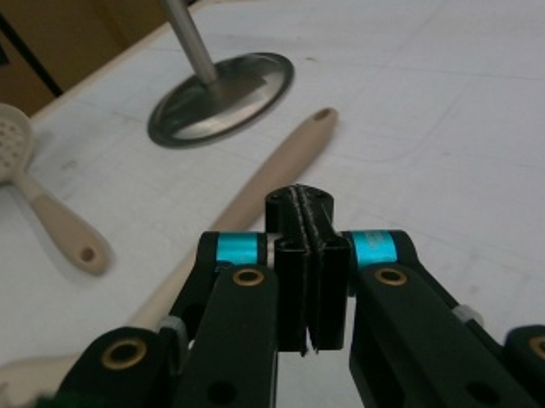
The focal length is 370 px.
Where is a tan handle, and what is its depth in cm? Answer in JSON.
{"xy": [80, 242], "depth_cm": 24.3}
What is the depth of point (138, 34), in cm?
182.4
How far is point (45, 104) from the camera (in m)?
1.731
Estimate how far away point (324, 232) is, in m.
0.080
